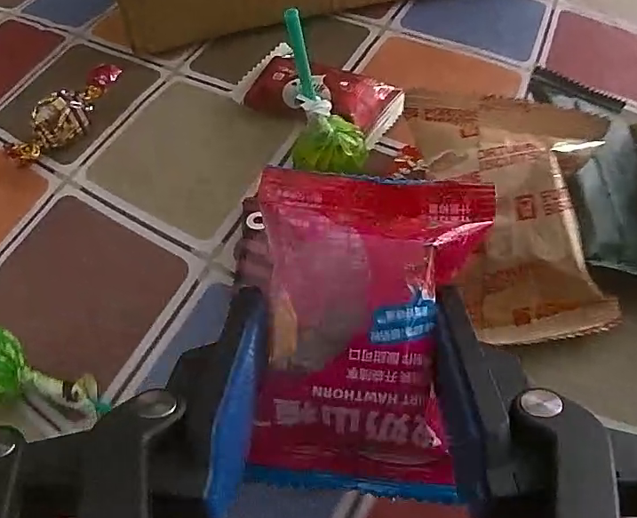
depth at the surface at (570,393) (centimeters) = 14.9
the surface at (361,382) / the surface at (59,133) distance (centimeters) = 17.0
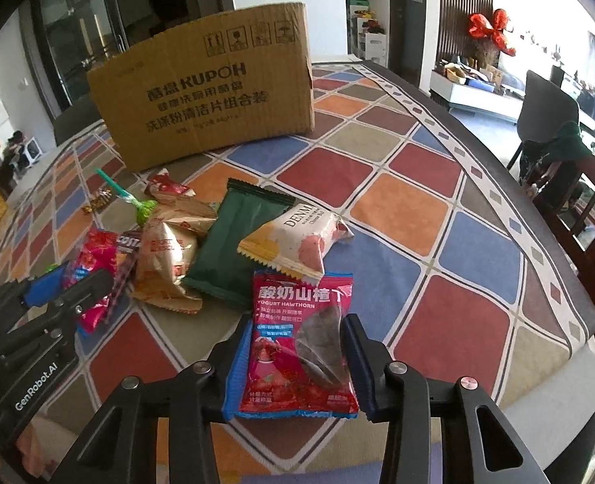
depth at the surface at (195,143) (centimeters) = 24.8
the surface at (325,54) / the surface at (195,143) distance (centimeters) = 136.7
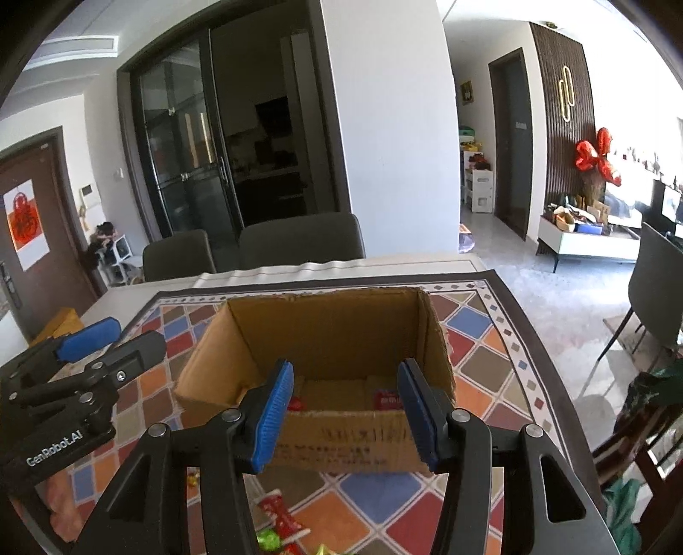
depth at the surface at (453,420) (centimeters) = 7.2
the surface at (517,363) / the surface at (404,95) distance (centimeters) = 126.6
